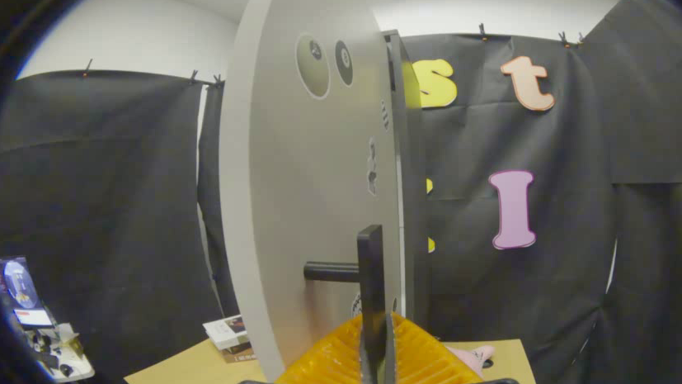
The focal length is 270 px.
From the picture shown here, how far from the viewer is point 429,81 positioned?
93.4 cm

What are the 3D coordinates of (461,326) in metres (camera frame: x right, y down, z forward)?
(0.482, 0.632, 0.874)

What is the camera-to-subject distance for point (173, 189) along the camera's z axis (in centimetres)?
107.3

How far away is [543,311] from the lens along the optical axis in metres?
0.727

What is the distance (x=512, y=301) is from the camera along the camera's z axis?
795 millimetres

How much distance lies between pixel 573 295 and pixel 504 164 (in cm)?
69.2

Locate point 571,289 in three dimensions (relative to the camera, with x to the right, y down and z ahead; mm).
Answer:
(900, 429, 677)

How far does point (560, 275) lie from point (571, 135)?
63.4 cm

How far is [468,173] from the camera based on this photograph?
2.897 ft

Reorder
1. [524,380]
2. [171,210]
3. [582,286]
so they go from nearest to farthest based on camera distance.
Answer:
[524,380]
[582,286]
[171,210]

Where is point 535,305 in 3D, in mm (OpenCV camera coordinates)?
(764, 513, 748)

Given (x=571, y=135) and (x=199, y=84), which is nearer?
(x=571, y=135)

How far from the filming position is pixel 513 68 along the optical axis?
783 millimetres

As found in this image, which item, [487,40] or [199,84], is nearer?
[487,40]

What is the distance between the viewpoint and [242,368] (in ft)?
2.099

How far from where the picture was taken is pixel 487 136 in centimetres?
84.9

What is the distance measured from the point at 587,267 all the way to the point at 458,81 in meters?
1.001

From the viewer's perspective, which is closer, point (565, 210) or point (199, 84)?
point (565, 210)

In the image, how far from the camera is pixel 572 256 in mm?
690

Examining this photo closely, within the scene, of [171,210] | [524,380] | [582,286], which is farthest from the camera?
[171,210]

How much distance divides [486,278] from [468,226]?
0.248 meters

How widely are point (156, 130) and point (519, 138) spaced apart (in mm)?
1539

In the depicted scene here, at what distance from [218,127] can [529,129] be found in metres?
1.398
